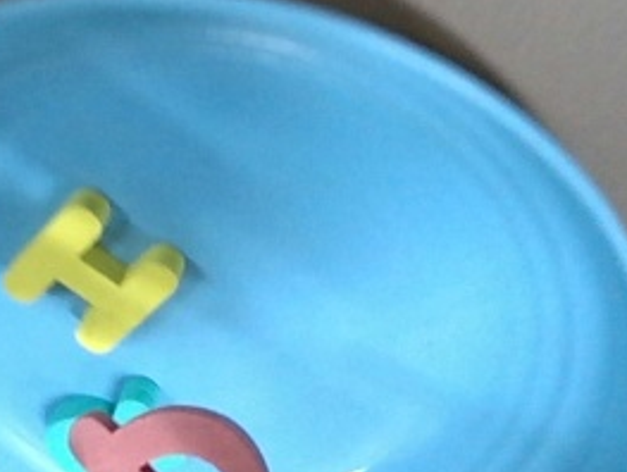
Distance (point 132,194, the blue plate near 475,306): 7.7 cm
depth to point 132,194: 19.0 cm
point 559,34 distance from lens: 17.2 cm
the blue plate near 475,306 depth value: 20.2 cm
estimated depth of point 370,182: 18.5 cm
